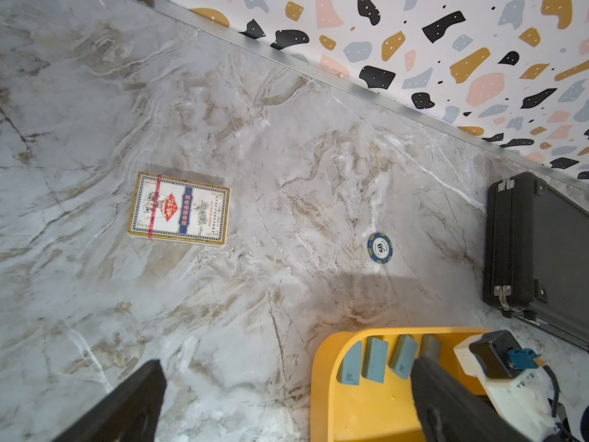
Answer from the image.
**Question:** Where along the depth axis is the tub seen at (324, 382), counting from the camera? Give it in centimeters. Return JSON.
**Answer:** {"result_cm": 23.1}

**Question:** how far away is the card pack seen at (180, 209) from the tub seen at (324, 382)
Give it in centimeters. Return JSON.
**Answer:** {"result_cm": 20.9}

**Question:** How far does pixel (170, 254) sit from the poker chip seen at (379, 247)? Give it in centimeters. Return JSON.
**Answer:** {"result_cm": 25.7}

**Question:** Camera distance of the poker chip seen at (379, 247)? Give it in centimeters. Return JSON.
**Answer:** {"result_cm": 33.8}

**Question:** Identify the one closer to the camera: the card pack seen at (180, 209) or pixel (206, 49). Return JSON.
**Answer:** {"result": "card pack seen at (180, 209)"}

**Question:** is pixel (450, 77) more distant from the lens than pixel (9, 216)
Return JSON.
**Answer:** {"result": true}

